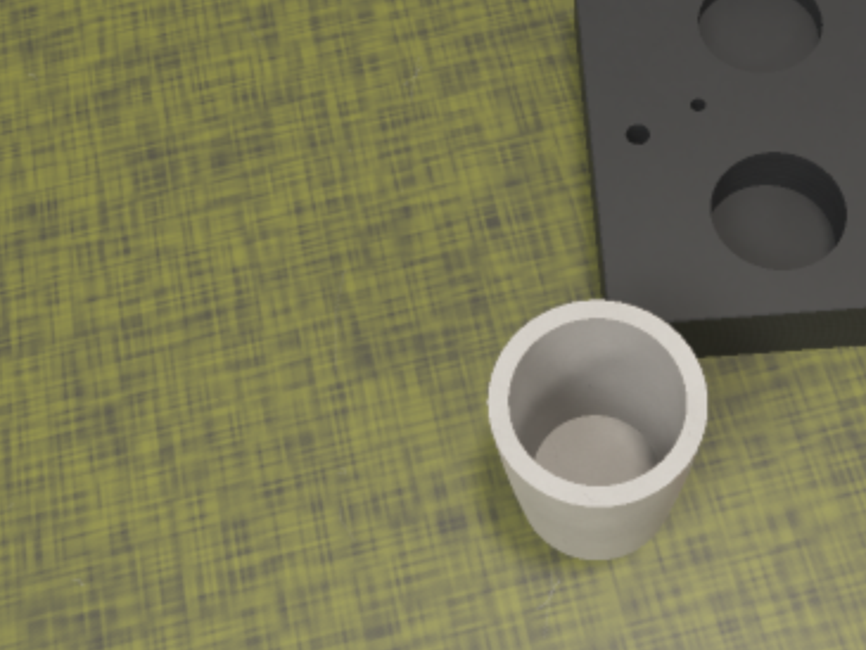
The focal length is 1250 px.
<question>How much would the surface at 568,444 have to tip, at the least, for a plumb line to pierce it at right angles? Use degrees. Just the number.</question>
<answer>0</answer>
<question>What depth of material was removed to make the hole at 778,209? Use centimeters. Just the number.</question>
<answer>2</answer>
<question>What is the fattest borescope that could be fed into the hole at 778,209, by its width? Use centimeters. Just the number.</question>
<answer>4</answer>
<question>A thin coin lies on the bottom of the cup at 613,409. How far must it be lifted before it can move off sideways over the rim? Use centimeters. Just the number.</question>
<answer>6</answer>
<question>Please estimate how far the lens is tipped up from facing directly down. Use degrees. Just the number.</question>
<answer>25</answer>
